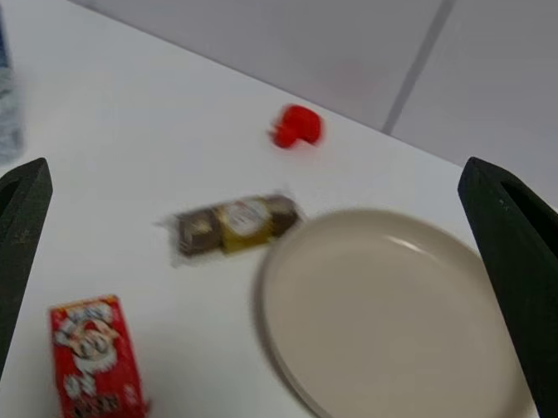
The difference in camera distance, the surface at (471, 92) minus the surface at (250, 366), is 16.4 centimeters.
Of the surface at (142, 351) and the plate at (391, 328), the more remote from the camera is the plate at (391, 328).
The carton at (95, 368) sits 33.9 centimeters from the camera.
The surface at (55, 313) sits 35.3 centimeters from the camera.
From the camera's viewpoint, the farther of the surface at (59, 285) and the surface at (445, 150) is the surface at (445, 150).
The distance from the camera to the surface at (71, 289) is 40.4 centimeters.
The surface at (250, 366) and the carton at (95, 368) are 11.5 centimeters apart.
As the crow flies, the surface at (71, 289) to the plate at (391, 328) is 25.5 centimeters.
